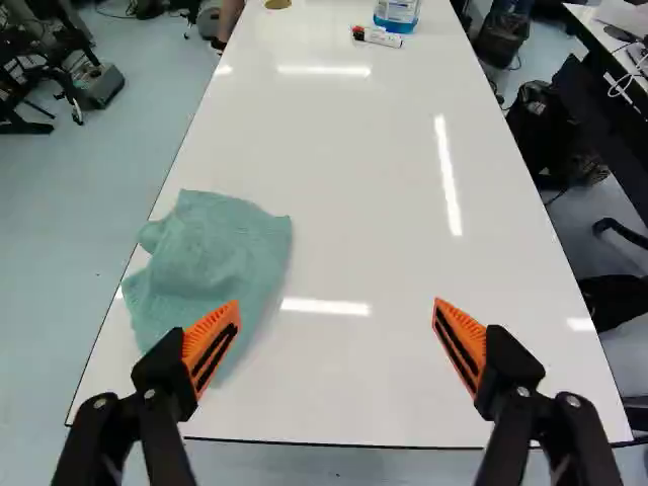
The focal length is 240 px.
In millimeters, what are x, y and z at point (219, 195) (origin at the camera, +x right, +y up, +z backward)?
(-160, 79, -337)

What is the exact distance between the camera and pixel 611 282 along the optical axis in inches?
34.50

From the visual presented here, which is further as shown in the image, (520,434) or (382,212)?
(382,212)

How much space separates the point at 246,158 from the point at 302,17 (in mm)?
544

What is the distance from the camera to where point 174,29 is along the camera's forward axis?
2.075 metres

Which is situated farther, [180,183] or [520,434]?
[180,183]

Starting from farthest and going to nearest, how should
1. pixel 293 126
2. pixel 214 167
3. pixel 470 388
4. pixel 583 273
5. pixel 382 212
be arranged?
pixel 583 273 → pixel 293 126 → pixel 214 167 → pixel 382 212 → pixel 470 388

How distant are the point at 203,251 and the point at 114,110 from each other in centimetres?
214.3

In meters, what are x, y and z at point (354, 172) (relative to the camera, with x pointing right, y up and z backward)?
(0.035, 0.130, -0.393)

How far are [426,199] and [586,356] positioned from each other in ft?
0.876

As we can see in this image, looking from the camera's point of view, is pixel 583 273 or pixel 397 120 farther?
pixel 583 273

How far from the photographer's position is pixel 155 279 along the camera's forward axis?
0.253m

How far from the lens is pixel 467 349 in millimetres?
131

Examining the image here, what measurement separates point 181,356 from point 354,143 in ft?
1.339

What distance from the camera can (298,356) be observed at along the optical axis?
263mm

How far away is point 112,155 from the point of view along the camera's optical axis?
4.702ft

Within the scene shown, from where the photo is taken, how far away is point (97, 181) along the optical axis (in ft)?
4.423

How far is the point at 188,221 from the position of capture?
0.284 meters

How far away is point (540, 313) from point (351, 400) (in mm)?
248

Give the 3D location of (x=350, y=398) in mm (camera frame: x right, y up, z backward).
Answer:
(17, -147, -242)

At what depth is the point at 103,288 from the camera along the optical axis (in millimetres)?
1077

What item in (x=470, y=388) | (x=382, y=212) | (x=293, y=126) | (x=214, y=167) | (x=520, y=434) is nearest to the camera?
(x=520, y=434)

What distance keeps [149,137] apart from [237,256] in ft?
5.744
